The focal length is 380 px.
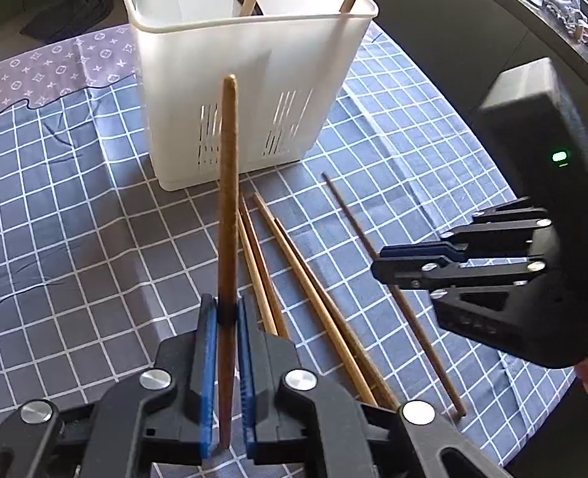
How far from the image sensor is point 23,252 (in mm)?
232

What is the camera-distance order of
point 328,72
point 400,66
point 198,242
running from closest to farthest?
1. point 328,72
2. point 198,242
3. point 400,66

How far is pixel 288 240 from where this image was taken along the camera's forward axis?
0.292 m

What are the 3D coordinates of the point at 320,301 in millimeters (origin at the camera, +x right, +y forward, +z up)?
(20, 275, -45)

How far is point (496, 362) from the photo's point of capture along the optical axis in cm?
29.6

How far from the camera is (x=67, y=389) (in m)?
0.206

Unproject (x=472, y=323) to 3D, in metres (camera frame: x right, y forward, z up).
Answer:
(0.079, 0.150, -0.037)

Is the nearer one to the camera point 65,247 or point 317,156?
point 65,247

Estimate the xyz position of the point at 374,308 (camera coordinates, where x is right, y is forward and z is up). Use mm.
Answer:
(64, 289, -54)

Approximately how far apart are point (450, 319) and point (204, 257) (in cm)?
17.7

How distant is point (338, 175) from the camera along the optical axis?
33.3cm

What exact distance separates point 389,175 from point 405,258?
0.473 ft

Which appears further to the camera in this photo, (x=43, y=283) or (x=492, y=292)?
(x=43, y=283)

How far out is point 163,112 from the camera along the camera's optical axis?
0.200m

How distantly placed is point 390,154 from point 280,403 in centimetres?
31.9

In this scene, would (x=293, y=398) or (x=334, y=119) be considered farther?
(x=334, y=119)

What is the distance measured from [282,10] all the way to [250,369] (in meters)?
0.230

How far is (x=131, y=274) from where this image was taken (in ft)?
0.822

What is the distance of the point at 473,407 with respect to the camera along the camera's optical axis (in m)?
0.275

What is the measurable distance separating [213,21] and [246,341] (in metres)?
0.143

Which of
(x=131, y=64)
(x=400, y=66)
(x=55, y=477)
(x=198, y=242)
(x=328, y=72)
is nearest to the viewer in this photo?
(x=55, y=477)

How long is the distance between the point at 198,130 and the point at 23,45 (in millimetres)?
1626

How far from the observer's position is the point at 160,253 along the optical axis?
10.35 inches
